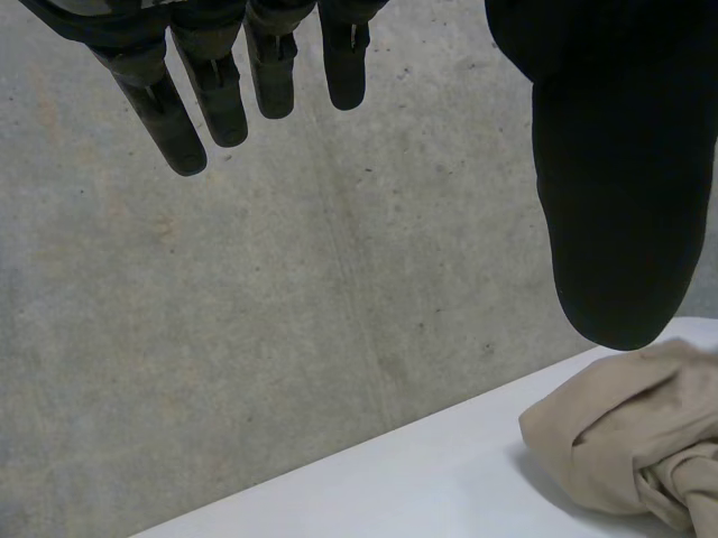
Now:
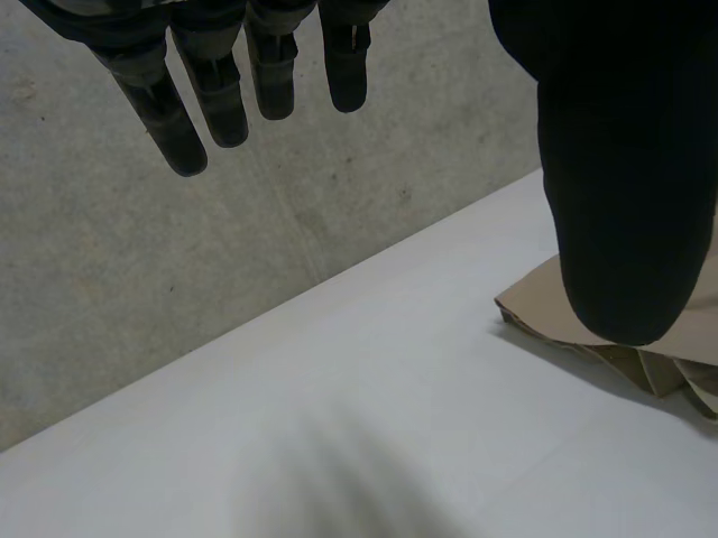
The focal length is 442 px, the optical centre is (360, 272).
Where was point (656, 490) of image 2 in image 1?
out of view
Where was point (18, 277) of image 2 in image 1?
[117, 392]
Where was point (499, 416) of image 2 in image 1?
out of view
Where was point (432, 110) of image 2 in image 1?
[525, 268]
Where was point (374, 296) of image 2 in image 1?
[449, 465]
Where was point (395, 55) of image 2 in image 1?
[495, 215]
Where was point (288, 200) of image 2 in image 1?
[374, 344]
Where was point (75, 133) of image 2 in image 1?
[196, 266]
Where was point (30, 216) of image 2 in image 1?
[141, 337]
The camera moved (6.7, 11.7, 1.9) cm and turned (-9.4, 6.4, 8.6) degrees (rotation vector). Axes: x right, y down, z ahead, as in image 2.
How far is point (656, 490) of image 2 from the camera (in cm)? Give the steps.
Same point in image 1: out of view, so can't triangulate
Depth ≈ 29.7 cm
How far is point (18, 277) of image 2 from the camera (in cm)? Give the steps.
Same point in image 1: (117, 392)
Lens distortion: small
Corrected for the turn = (117, 392) rotated by (9.4, -6.4, -8.6) degrees = (76, 362)
Disparity in y = 362 - 277 = 85 px
Pixels from centre = 362 - 272 = 90 px
Depth = (focal length · move down - pixels from centre · move ahead) / disparity = (442 · 11.7 - 90 · 1.9) / 85 = (5171.4 - 171) / 85 = 5000.4 / 85 = 58.8 cm
